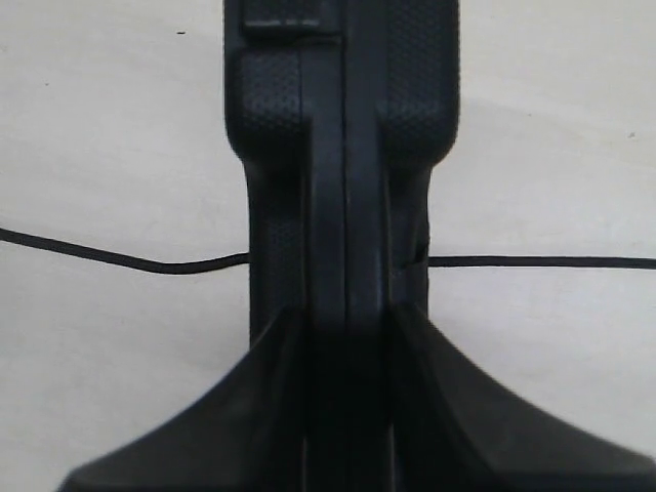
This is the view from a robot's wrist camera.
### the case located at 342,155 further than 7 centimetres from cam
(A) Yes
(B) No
A

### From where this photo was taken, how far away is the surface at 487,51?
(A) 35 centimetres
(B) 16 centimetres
A

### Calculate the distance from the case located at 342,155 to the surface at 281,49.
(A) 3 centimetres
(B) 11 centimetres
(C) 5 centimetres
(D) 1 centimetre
A

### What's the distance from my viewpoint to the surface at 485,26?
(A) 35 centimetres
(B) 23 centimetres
A

